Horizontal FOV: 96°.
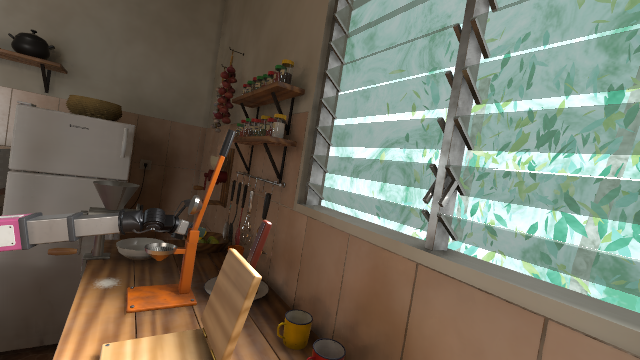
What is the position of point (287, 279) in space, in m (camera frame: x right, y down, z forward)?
(-0.130, 0.398, 1.159)

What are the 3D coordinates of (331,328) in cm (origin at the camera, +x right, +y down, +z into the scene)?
(3.6, 46.1, 89.9)

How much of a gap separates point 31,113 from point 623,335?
7.925 ft

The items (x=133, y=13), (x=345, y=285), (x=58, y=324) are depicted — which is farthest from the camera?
(x=133, y=13)

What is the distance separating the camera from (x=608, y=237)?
5.853 feet

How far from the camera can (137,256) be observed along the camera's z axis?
4.155ft

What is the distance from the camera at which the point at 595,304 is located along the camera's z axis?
47.0cm

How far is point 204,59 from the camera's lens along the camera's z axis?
2662mm

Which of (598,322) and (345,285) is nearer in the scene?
(598,322)

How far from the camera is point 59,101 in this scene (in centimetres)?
215.8

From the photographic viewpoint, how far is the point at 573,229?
1732 millimetres

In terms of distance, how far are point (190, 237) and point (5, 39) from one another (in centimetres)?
226.0

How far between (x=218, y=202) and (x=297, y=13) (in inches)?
48.78

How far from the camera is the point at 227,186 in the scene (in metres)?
1.925

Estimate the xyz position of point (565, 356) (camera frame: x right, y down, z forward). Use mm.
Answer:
(372, 267, 439)

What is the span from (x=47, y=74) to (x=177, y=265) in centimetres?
192.7

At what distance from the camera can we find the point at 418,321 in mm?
652

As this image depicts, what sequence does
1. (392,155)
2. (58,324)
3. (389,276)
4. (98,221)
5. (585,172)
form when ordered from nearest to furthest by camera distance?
(389,276) < (98,221) < (58,324) < (585,172) < (392,155)

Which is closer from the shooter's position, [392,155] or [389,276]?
[389,276]

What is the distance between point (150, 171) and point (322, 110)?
2032 millimetres

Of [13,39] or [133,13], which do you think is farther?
[133,13]

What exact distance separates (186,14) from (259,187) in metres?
2.008

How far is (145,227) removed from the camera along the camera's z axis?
3.488 ft
